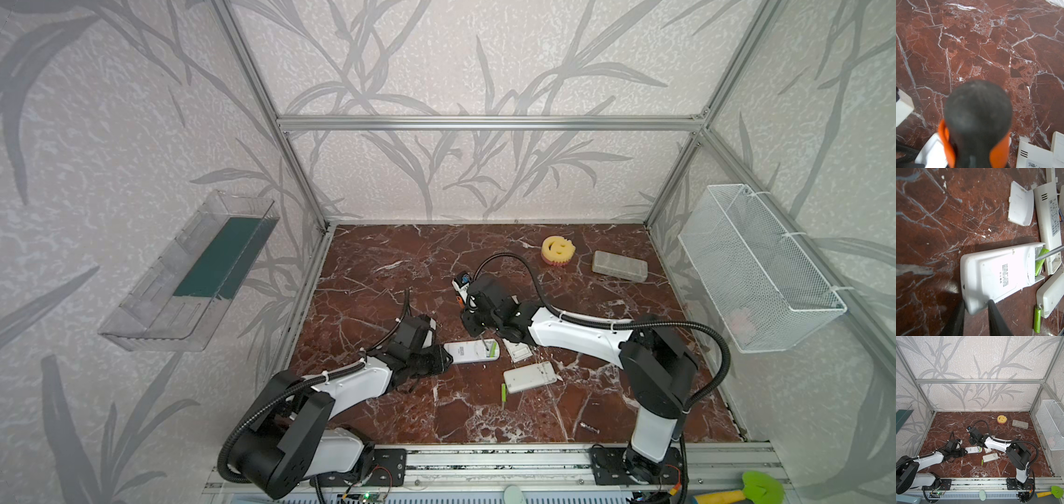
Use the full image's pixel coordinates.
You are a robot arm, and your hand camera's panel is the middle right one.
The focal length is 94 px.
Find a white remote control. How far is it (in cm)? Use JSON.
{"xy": [994, 272], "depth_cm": 9.5}
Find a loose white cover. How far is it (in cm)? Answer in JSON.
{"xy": [1020, 204], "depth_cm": 13.7}
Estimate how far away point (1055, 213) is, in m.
0.166
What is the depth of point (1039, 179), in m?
0.164
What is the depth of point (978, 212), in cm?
10.2
